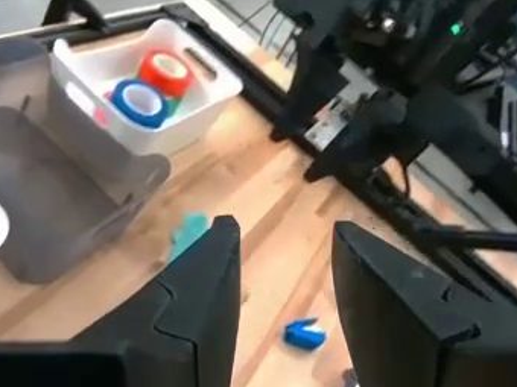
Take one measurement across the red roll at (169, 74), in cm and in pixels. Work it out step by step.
Real size ~ 6.7 cm
Edges: (143, 57), (189, 87)
Size in the image = sqrt((189 - 143)**2 + (87 - 57)**2) = 55 px
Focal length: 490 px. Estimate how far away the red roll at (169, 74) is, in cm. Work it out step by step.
Depth = focal length * real size / size in the image = 490 * 6.7 / 55 = 59.7 cm
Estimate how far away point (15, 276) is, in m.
0.406
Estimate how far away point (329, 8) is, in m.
0.295
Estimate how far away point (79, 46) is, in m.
0.633
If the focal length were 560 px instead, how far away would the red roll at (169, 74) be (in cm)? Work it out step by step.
Depth = focal length * real size / size in the image = 560 * 6.7 / 55 = 68.2 cm
